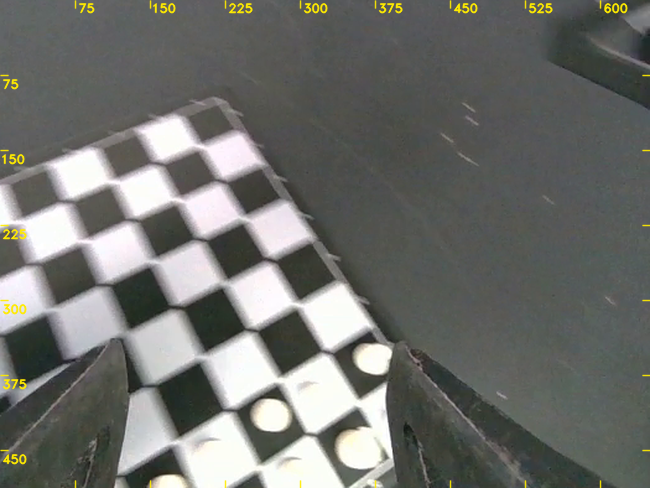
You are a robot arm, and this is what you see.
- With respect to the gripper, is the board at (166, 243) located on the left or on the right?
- Left
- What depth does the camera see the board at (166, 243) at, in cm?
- Approximately 29.8 centimeters
